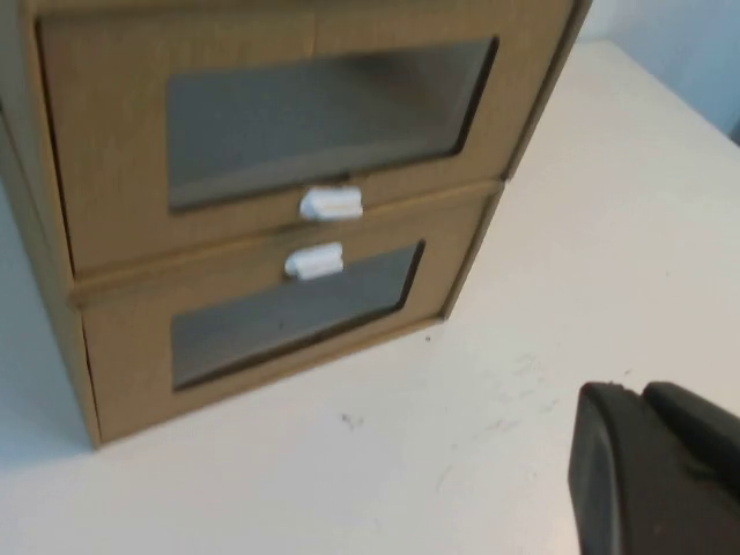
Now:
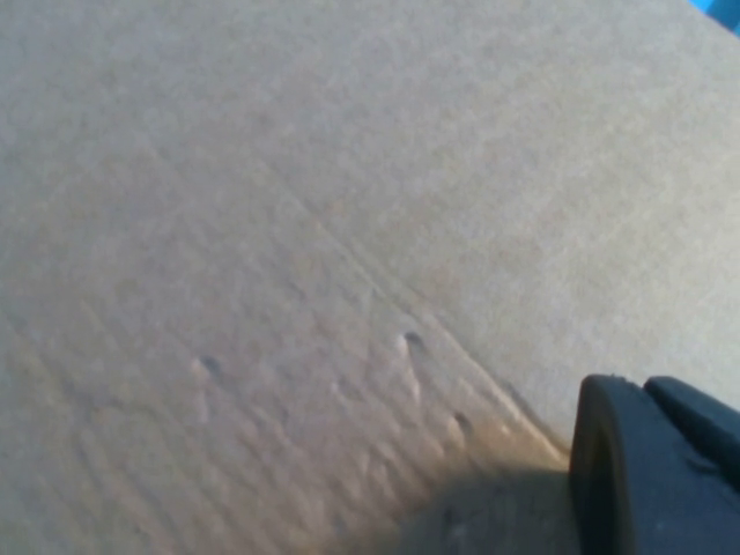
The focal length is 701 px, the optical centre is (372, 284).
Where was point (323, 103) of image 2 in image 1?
out of view
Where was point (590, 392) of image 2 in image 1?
on the gripper
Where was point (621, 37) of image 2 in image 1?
out of view
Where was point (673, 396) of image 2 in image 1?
on the gripper
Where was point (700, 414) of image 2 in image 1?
on the gripper
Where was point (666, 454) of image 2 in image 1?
on the gripper
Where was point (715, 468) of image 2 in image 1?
on the gripper
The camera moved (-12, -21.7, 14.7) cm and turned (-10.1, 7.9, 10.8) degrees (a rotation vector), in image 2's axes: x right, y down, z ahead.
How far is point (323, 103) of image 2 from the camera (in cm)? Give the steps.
Match in image 1: out of view, so can't triangulate
Depth by eye ≈ 15.2 cm
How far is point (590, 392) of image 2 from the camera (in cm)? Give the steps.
Match in image 1: it moves with the camera, so can't triangulate
Depth by eye ≈ 11.2 cm
